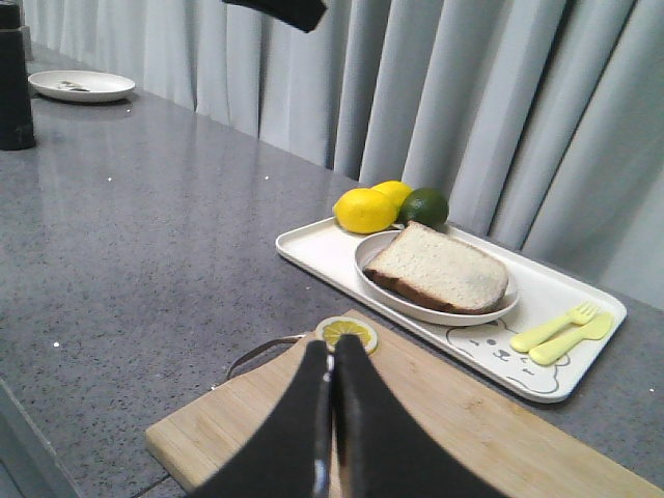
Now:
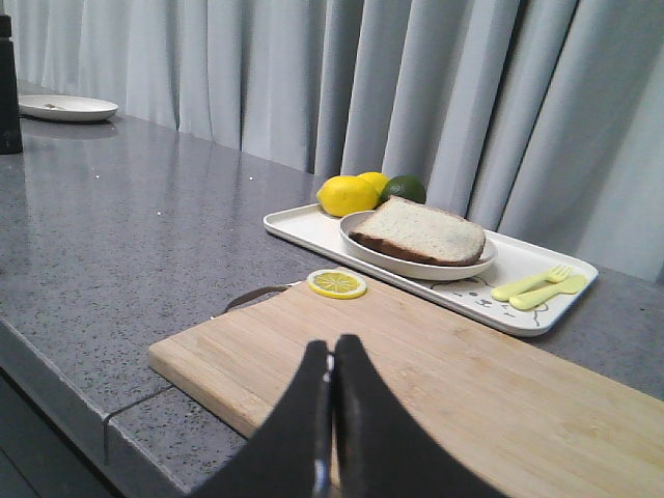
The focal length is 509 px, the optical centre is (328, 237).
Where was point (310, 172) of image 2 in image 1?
[329, 168]
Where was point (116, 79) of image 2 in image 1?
[133, 51]
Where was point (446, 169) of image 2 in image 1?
[472, 178]
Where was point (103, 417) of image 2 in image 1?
out of view
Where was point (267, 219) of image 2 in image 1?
[279, 241]
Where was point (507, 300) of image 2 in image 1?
[527, 352]
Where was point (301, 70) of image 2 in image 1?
[322, 58]
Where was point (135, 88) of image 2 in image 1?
[152, 63]
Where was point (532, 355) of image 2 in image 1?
[548, 437]
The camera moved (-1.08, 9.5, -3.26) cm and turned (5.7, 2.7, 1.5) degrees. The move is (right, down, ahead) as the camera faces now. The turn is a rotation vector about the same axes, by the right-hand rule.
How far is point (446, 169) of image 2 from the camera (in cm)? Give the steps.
In image 1: (472, 178)
Lens distortion: small
Without the rotation = (472, 178) rotated by (-5.7, -2.7, -1.5) degrees = (445, 226)
Disparity in y = 226 − 169 = 57 px
Pixels from centre = 226 − 237 = -11 px
Depth = (focal length × move down − pixels from centre × move ahead) / disparity = (509 × 9.5 − (-11) × (-3.26)) / 57 = (4835.5 − 35.86) / 57 = 4799.64 / 57 = 84.2 cm
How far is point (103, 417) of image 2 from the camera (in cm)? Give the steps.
In image 1: out of view, so can't triangulate
Depth by eye ≈ 32.3 cm
